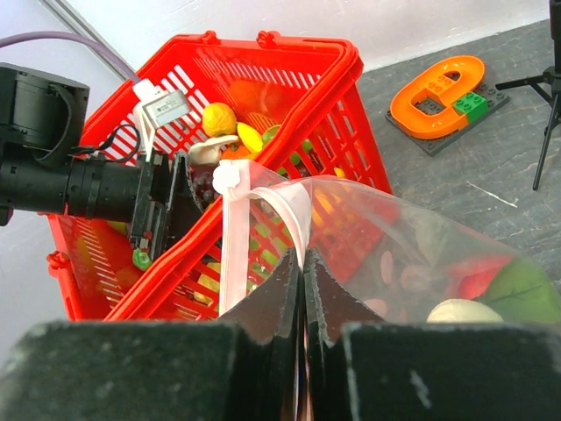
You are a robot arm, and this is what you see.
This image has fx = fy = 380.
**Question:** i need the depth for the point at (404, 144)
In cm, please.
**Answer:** The point at (404, 144) sits about 54.6 cm away.

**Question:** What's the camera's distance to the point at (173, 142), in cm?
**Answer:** Approximately 68.9 cm.

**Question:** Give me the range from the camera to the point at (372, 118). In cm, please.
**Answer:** Approximately 61.8 cm.

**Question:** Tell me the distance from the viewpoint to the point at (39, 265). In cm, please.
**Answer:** Depth: 79.1 cm.

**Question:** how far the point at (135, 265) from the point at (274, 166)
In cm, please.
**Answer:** My estimate is 26.7 cm.

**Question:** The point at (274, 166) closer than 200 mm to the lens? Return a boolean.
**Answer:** False

